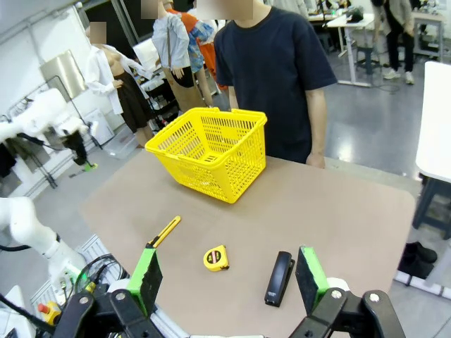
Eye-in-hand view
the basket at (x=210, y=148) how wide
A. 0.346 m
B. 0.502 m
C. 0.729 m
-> A. 0.346 m
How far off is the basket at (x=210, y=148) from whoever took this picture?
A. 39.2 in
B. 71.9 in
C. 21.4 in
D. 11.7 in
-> A. 39.2 in
